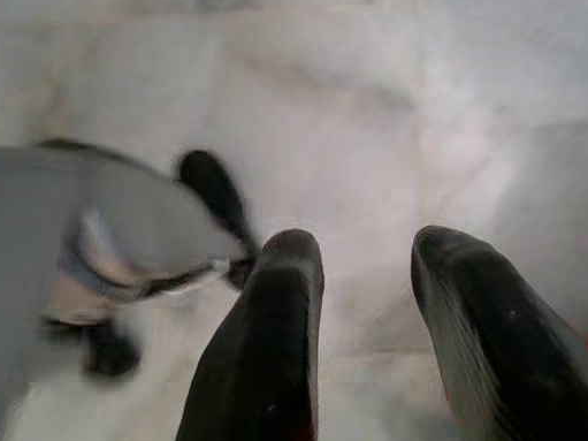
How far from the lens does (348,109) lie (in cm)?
59.1

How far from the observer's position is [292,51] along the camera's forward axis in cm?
58.0

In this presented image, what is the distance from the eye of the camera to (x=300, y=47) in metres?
0.579

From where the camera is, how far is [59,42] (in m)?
0.593

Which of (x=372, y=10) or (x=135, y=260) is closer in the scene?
(x=135, y=260)

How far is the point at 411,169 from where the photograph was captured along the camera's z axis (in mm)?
601

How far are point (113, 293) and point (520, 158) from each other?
1.756 ft

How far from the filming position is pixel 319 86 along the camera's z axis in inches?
23.11

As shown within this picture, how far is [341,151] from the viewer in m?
0.601

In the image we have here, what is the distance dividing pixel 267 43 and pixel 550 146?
39.3 centimetres

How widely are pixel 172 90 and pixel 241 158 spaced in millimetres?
122

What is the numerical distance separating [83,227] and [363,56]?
1.491 ft

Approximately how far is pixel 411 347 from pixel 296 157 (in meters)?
0.306

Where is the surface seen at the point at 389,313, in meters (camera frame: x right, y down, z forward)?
(0.132, 0.128, 0.633)

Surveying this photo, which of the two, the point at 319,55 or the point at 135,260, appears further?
the point at 319,55

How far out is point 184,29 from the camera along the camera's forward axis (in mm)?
582

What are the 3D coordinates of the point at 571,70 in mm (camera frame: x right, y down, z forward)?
(358, -193, 570)

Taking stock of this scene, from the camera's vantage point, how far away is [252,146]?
1.985 feet

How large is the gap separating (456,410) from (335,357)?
23.21 inches

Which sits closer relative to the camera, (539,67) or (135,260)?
(135,260)

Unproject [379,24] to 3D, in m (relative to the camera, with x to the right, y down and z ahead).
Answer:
(0.108, -0.247, 0.570)
